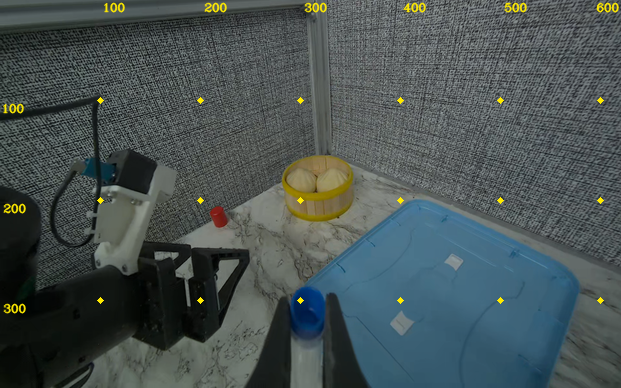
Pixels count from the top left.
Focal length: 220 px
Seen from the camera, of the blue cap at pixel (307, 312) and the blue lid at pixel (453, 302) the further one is the blue lid.
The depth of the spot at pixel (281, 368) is 60 millimeters.
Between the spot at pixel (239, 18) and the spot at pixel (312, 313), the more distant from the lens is the spot at pixel (239, 18).
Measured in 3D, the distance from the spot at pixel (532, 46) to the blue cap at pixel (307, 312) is 485 millimeters.
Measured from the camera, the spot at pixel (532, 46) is 326 millimeters away.
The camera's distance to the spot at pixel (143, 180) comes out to 186 millimeters.
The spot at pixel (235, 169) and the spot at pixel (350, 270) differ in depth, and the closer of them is the spot at pixel (350, 270).
